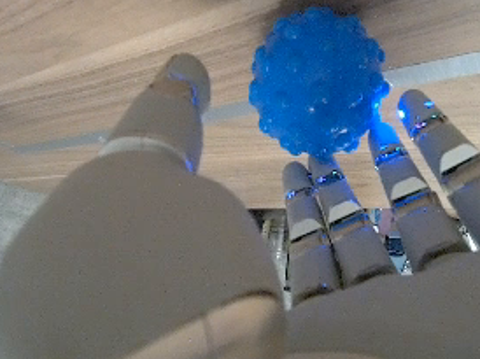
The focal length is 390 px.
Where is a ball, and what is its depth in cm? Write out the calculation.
Pixel: (317, 79)
Endpoints: (250, 94), (385, 74)
Apparent span = √((385 - 250)² + (94 - 74)²) = 136 px
True span ≈ 6.2 cm
Distance from the camera = focal length × true span / apparent span = 390 × 6.2 / 136 = 17.8 cm
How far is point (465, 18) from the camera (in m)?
0.183
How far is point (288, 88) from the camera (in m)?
0.171
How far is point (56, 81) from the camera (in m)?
0.305
